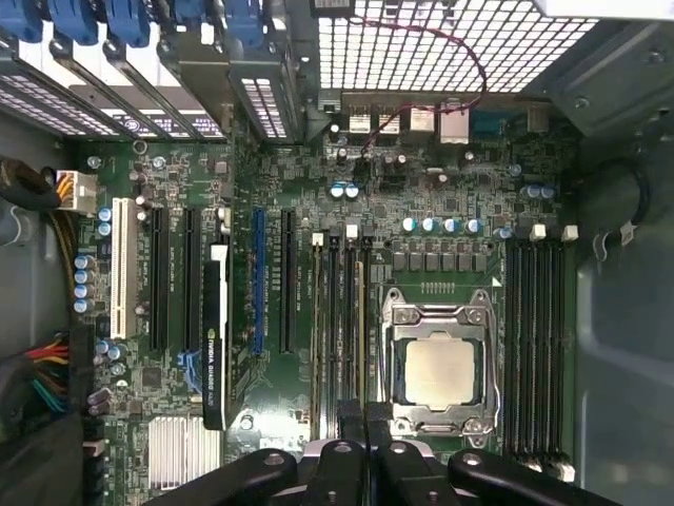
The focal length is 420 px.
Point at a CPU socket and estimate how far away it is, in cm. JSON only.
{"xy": [440, 389], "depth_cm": 26.1}
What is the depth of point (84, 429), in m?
0.258
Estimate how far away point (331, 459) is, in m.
0.113
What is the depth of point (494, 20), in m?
0.162
